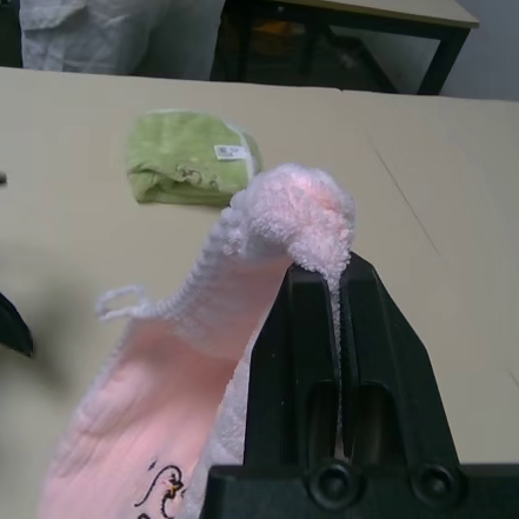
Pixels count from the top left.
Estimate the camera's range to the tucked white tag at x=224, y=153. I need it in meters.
around 0.532m

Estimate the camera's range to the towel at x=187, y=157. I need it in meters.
around 0.510m

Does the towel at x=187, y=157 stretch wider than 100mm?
yes

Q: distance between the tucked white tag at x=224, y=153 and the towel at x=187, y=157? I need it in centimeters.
around 4.4cm

